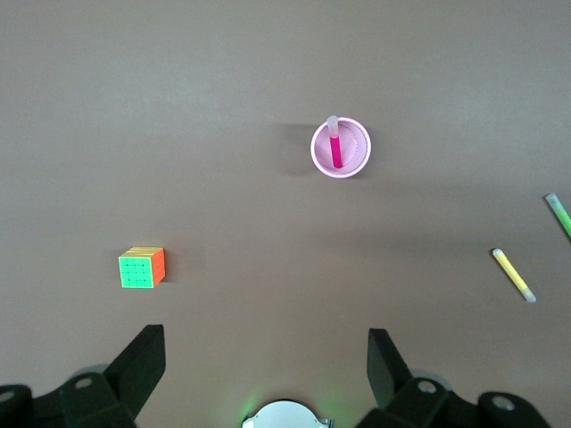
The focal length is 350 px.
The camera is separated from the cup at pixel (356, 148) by 593 mm.
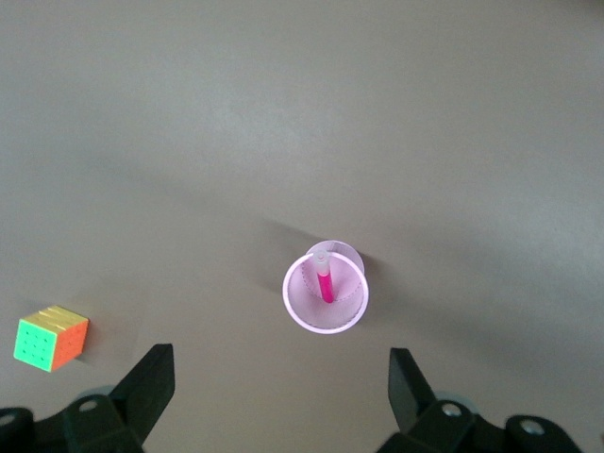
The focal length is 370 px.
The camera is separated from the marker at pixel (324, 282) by 407 mm.
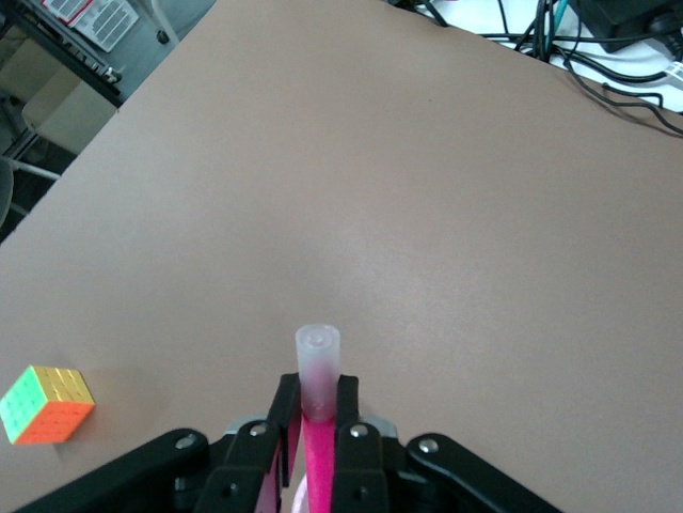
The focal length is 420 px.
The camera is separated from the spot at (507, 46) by 444 mm.
